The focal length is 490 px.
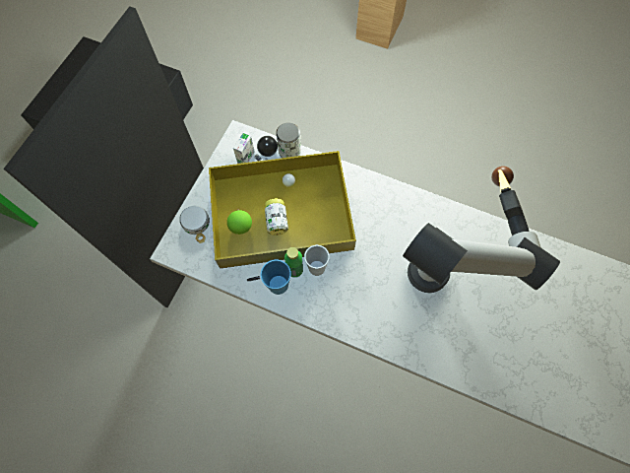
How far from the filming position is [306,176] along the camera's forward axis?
5.037 feet

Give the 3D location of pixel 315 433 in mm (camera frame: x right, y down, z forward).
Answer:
(2, 848, 2098)

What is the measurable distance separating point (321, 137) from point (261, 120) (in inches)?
13.95

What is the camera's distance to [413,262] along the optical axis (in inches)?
39.68

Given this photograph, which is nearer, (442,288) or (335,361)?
(442,288)

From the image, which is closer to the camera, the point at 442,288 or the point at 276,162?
the point at 442,288

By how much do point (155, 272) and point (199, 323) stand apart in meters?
0.375

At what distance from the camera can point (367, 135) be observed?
2.680m

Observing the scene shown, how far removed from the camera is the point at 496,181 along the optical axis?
130.6cm

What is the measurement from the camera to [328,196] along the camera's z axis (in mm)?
1508

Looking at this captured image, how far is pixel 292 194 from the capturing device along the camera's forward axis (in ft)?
4.959

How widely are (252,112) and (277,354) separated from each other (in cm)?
135.2

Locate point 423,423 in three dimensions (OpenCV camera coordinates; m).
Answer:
(0.472, 0.810, 2.110)

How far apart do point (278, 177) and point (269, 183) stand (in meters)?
0.034

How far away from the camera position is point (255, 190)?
1.518m

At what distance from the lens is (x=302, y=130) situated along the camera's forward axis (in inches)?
106.15

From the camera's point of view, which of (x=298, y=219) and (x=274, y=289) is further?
(x=298, y=219)
